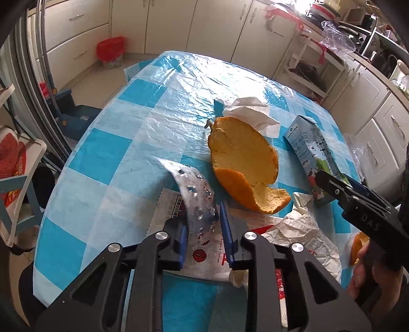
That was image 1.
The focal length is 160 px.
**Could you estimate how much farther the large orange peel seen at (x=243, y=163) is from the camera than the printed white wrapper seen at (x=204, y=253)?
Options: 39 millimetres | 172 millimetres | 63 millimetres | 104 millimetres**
39 millimetres

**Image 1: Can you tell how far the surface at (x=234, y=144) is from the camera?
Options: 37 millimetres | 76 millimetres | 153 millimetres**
153 millimetres

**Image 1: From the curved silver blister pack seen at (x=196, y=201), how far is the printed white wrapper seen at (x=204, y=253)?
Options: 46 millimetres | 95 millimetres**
46 millimetres

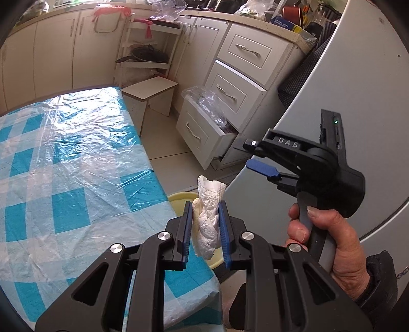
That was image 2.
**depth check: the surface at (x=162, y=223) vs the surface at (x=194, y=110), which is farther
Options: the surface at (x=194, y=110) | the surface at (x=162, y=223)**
the surface at (x=194, y=110)

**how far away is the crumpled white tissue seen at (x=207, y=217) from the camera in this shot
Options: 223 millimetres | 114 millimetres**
114 millimetres

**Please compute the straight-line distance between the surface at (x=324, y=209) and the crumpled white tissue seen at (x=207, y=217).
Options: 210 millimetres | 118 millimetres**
118 millimetres

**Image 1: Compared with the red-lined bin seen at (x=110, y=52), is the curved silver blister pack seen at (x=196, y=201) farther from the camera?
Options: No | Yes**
No

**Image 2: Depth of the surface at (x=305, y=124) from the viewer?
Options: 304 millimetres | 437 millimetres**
304 millimetres

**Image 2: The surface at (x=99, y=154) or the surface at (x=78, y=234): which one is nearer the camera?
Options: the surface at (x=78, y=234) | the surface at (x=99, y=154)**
the surface at (x=78, y=234)

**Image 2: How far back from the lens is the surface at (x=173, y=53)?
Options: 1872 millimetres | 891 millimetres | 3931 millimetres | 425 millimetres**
891 millimetres

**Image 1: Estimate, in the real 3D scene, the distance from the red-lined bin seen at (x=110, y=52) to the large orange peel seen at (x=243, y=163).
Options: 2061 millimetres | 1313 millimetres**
1313 millimetres

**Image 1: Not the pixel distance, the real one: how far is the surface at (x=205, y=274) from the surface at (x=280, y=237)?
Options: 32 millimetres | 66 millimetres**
66 millimetres

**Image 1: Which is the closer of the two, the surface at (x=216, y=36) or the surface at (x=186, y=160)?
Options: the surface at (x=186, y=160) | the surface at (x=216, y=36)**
the surface at (x=186, y=160)

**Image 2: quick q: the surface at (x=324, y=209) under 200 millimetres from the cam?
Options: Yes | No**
Yes

